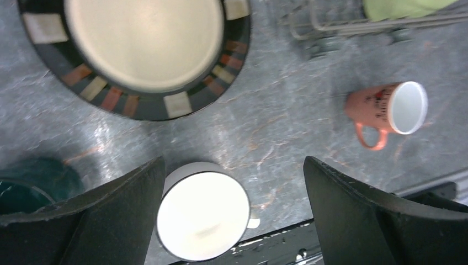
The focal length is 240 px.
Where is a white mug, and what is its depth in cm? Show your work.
Pixel: (205, 218)
Opposite edges: (157, 232), (244, 189)
Span in pixels = sqrt((244 - 157)^2 + (232 - 189)^2) = 97 px
Physical span ≈ 10.2 cm
Depth = focal length * physical span / span in pixels = 240 * 10.2 / 97 = 25.2 cm
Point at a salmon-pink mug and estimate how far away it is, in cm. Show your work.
Pixel: (387, 107)
Opposite edges: (378, 87), (401, 134)
Span in pixels = sqrt((401 - 378)^2 + (134 - 87)^2) = 52 px
Physical span ≈ 6.9 cm
Depth = focal length * physical span / span in pixels = 240 * 6.9 / 52 = 31.8 cm
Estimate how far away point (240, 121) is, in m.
0.321
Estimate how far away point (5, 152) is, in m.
0.236
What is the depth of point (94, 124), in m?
0.260
